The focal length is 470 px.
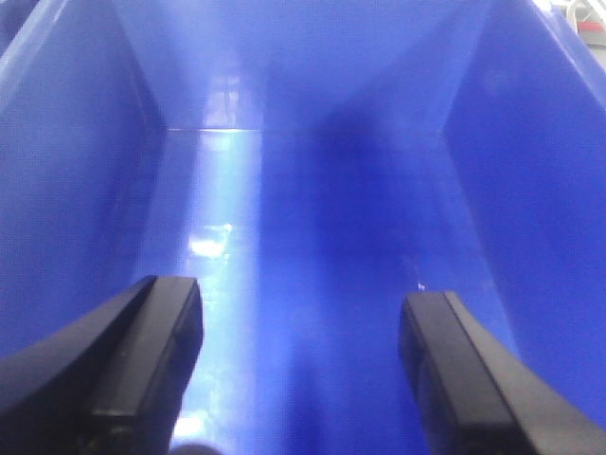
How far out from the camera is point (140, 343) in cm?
9.1

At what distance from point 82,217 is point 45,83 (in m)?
0.094

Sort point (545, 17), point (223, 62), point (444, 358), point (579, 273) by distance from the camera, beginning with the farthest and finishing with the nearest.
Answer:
1. point (223, 62)
2. point (545, 17)
3. point (579, 273)
4. point (444, 358)

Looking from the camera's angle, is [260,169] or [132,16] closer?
[132,16]

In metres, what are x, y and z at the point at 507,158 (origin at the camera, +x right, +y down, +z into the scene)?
(0.162, -0.036, 0.355)

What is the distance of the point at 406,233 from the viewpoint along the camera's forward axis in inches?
15.78

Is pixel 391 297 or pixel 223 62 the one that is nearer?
pixel 391 297

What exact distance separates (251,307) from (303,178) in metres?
0.141

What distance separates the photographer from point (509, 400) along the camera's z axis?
0.075m

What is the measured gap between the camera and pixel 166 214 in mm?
410

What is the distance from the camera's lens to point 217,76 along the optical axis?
0.430 m

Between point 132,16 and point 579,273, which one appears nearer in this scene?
point 579,273

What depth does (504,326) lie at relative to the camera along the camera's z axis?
344mm

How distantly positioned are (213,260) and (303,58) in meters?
0.195

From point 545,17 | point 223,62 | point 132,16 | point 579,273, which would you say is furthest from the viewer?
point 223,62

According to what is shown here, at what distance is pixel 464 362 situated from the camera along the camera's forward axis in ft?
0.280

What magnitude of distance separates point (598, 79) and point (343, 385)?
0.245 metres

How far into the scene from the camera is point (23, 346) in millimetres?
257

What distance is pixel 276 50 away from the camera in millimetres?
414

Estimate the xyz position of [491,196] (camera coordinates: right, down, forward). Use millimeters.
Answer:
(160, -7, 377)

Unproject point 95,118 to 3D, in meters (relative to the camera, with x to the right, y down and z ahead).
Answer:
(-0.146, -0.065, 0.351)

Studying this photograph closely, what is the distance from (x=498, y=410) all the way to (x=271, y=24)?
1.235 feet

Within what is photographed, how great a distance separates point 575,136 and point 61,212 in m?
0.319
